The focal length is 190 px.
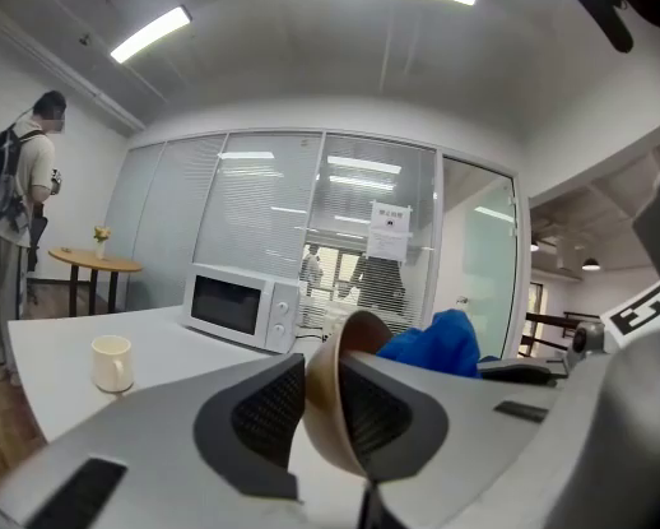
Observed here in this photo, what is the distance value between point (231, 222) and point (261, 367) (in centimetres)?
176.3

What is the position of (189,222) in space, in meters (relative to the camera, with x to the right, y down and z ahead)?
(-1.386, -0.411, 1.583)

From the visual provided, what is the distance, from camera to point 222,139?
1639 millimetres

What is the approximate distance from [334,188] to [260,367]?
162.9 centimetres

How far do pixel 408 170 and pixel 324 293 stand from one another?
129.5cm

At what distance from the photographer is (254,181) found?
1.585 m

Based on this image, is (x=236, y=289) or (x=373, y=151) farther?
(x=373, y=151)

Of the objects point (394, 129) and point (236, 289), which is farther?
point (394, 129)

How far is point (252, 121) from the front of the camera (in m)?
1.621

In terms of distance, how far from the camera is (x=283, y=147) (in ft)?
5.253

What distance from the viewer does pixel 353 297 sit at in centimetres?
149.3

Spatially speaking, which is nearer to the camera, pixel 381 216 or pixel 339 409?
pixel 339 409

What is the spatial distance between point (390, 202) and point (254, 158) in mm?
1328

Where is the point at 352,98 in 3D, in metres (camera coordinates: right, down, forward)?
(0.263, -1.693, 1.589)

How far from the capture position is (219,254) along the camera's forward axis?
5.078 ft

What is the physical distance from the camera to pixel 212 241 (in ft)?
5.117

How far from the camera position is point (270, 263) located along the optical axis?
1.526 meters

